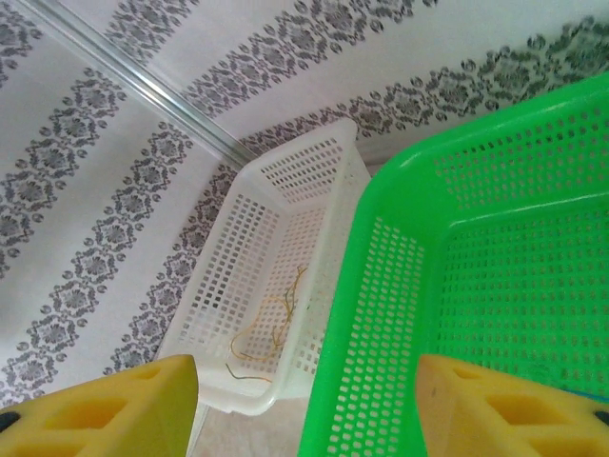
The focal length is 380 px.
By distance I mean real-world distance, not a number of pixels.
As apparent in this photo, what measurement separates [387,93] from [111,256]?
1.663 ft

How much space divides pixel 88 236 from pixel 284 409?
421mm

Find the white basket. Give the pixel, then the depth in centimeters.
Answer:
(257,238), 61.0 centimeters

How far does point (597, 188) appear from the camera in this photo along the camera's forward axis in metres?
0.300

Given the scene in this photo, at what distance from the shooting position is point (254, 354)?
52.6cm

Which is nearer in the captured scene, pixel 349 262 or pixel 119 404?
pixel 119 404

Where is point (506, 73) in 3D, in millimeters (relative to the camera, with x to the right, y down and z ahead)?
(190, -150, 350)

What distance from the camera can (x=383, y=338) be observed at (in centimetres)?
33.0

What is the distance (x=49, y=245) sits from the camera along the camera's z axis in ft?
1.882

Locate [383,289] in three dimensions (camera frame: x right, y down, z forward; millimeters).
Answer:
(72, 53, 346)

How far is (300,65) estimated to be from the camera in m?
0.461

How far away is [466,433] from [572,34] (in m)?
0.350

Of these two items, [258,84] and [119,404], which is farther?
[258,84]

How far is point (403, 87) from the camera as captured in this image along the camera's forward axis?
42.1 cm

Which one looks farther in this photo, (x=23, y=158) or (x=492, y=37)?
(x=23, y=158)

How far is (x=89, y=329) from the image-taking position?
0.612 meters

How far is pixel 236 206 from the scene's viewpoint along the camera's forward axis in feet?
1.980

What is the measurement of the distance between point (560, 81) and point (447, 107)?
0.365 ft

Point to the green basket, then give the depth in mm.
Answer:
(372, 314), 331 mm
